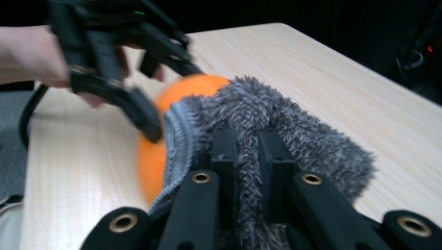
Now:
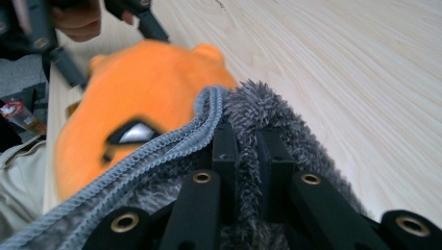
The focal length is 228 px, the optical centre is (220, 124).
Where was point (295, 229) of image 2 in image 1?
on the gripper
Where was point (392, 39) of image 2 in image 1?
[345, 116]
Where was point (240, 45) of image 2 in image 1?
hidden
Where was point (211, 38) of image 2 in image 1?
hidden
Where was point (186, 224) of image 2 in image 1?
on the gripper
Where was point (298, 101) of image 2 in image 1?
hidden
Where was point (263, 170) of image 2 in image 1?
on the gripper
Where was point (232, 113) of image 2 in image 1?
moved
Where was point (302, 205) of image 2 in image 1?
on the gripper
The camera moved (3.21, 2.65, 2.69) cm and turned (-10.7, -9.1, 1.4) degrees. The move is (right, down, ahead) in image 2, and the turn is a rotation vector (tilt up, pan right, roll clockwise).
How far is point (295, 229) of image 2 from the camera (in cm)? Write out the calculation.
In image 1: it moves with the camera, so can't triangulate
Depth ≈ 6.8 cm
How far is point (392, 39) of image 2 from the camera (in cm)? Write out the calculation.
In image 1: (345, 116)
Lens distortion: small
Without the rotation = (345, 116) rotated by (10.7, 9.1, -1.4) degrees = (401, 65)
Parallax in y = 65 - 39 = 26 px
Pixels from centre = 65 - 124 = -59 px
Depth = (focal length × move down - pixels from centre × move ahead) / parallax = (228 × 2.65 - (-59) × 2.69) / 26 = (604.2 - (-158.71)) / 26 = 762.91 / 26 = 29.3 cm
